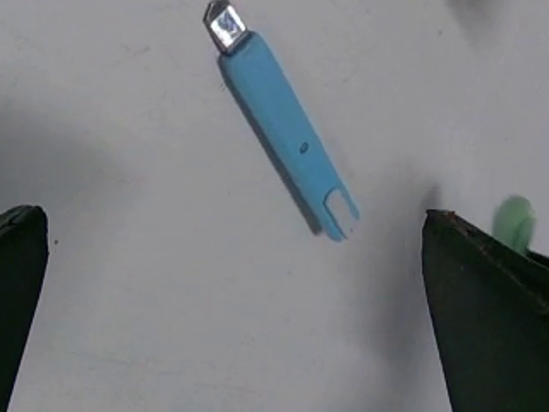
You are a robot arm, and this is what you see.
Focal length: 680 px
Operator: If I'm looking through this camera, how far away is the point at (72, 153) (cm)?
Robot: 20 centimeters
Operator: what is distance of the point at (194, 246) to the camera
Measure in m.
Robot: 0.26 meters
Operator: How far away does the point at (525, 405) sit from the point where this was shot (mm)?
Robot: 95 millimeters
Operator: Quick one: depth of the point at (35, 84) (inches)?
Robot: 7 inches
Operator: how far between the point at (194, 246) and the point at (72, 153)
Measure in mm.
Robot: 74 millimeters
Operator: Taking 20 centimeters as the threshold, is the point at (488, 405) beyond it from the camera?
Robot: nope
